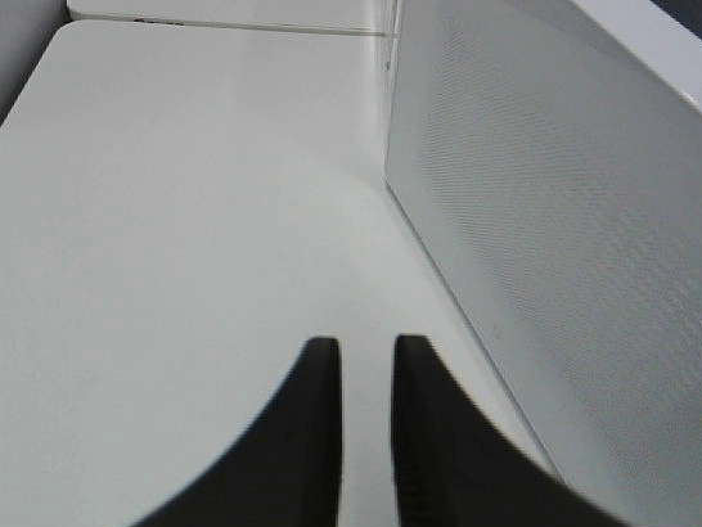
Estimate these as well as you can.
Guess how far the microwave door @ 576,223 is from the lens.
Answer: 11.0 inches
Estimate depth: point 642,413.
Answer: 11.0 inches
Can you tell how far point 282,98 is from the camera?
Answer: 21.8 inches
Guess how far point 584,480 is from the lens.
Answer: 13.6 inches
